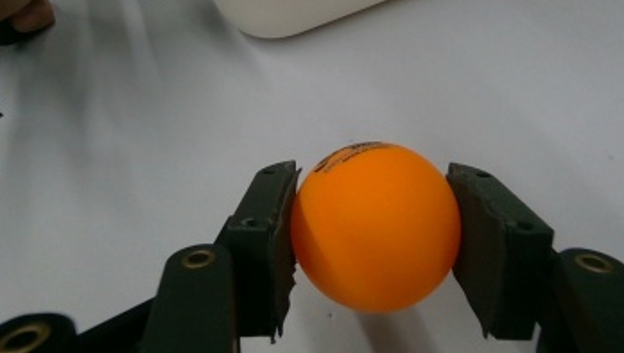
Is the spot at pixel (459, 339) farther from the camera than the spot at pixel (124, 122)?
no
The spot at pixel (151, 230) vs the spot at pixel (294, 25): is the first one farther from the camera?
no
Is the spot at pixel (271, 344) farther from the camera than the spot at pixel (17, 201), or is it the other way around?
spot at pixel (17, 201)
